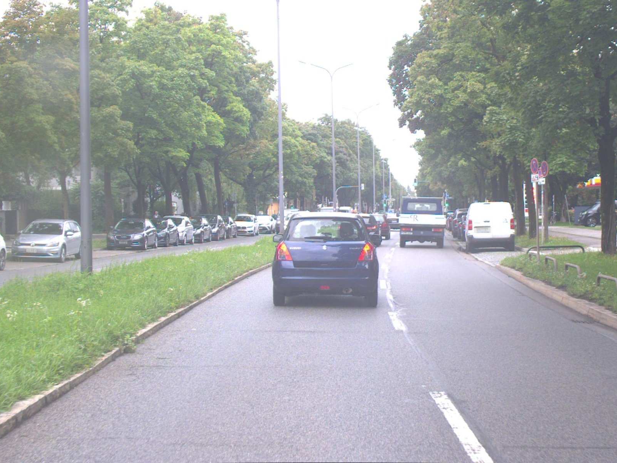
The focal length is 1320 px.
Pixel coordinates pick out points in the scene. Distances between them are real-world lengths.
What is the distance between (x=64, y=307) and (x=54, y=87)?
33284 millimetres

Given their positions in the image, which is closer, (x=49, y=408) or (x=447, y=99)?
(x=49, y=408)

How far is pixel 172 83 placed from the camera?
205 ft

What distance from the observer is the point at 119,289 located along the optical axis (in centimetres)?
1782

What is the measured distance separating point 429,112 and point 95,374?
2224 inches

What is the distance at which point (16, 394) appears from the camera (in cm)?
935

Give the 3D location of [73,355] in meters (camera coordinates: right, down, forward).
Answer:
(-1.99, 1.04, 11.21)

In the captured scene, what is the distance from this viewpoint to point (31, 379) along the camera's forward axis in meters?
10.0

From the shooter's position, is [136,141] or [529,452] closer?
[529,452]

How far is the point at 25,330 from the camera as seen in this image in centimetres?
1243

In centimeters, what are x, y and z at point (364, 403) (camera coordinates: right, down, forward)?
(43, 132, 1017)

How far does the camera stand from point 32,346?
11.1 meters

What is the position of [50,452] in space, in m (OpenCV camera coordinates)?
(-1.60, 1.36, 8.21)

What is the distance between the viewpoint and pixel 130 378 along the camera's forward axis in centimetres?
1153

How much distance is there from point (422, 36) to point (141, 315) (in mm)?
50318

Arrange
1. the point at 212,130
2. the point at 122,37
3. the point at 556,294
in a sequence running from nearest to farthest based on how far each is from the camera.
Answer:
the point at 556,294, the point at 122,37, the point at 212,130

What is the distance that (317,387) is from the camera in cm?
1098

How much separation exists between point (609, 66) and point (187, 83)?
32240 millimetres

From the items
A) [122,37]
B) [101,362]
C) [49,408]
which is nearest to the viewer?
[49,408]

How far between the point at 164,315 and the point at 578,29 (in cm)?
1477

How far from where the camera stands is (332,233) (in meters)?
20.1

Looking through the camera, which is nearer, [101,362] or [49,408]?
[49,408]

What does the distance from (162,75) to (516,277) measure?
120 ft
